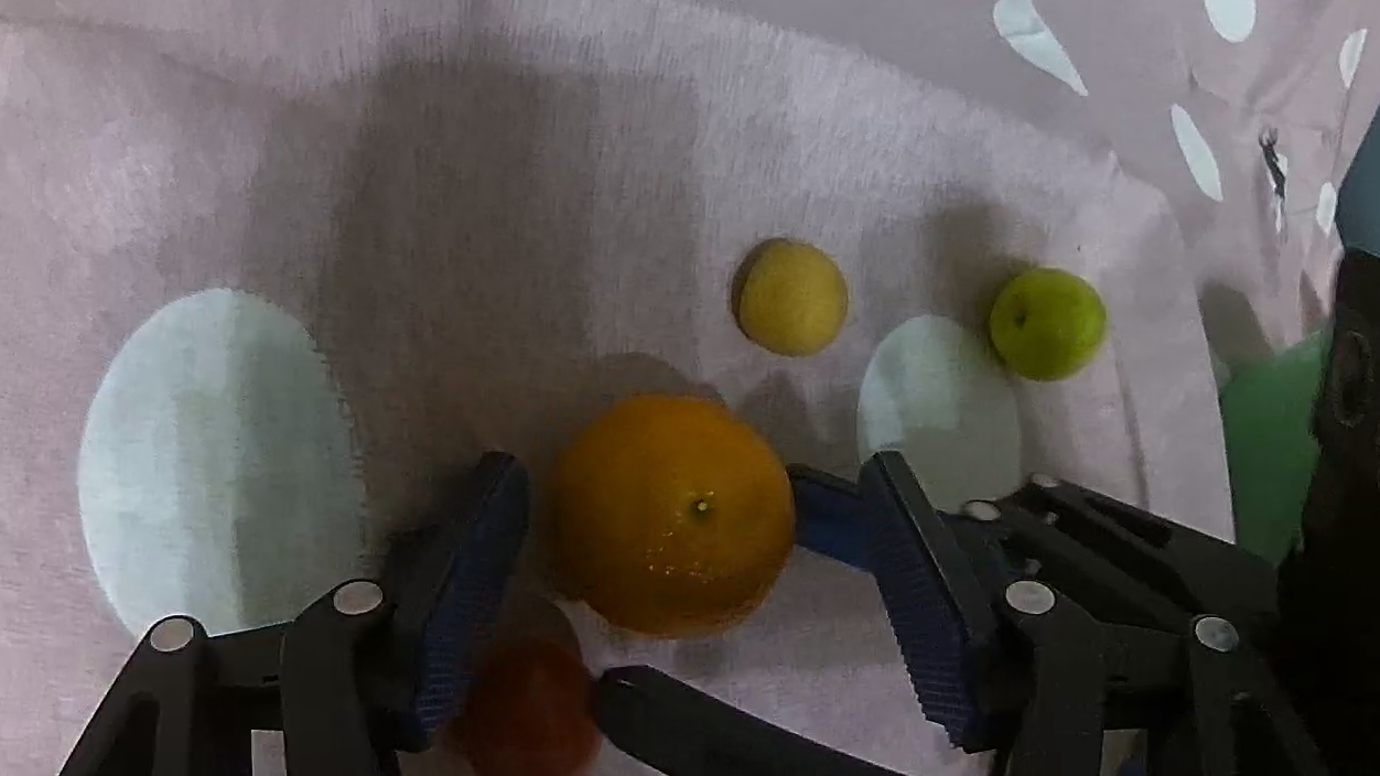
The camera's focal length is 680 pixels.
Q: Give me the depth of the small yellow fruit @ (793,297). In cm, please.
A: Roughly 15.4 centimeters
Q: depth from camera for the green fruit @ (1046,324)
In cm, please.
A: Roughly 18.2 centimeters
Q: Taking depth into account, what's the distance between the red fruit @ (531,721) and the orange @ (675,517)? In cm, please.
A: Roughly 4.5 centimeters
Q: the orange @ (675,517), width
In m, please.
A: Roughly 0.044 meters
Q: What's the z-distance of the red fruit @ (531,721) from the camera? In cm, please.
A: Roughly 9.7 centimeters
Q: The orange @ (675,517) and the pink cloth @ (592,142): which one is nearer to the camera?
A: The orange
